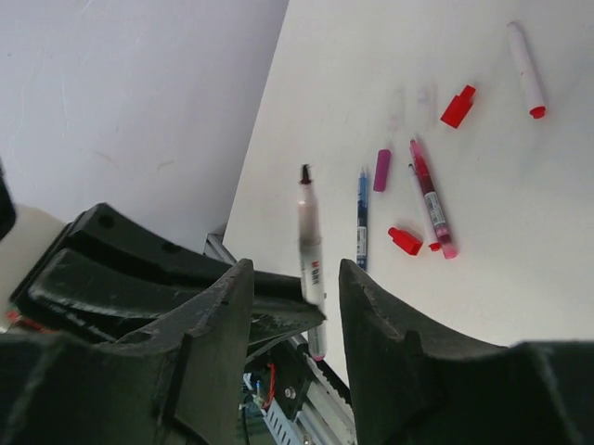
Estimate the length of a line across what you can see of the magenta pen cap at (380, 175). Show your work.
Actual size ≈ 4.4 cm
Edges: (378, 191), (385, 148)
Apparent size = √((385 - 378)² + (191 - 148)²) = 44 px
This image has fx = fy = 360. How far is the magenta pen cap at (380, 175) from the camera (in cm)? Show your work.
Depth = focal length · actual size / apparent size = 360 · 4.4 / 44 = 36.0 cm
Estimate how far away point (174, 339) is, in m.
0.070
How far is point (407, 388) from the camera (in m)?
0.059
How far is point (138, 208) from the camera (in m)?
0.655
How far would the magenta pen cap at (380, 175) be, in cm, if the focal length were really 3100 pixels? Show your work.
Depth = focal length · actual size / apparent size = 3100 · 4.4 / 44 = 310.0 cm
